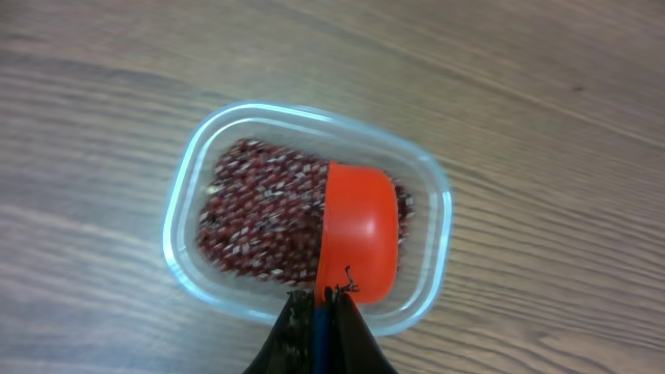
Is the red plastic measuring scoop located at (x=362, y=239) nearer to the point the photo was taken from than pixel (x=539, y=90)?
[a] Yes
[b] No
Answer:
a
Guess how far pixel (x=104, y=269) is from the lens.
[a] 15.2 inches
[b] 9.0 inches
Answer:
b
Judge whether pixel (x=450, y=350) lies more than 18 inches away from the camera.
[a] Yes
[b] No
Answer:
b
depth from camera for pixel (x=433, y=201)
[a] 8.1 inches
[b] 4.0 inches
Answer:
a
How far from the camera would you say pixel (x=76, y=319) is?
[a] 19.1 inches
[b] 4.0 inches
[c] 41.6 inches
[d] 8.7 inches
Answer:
d
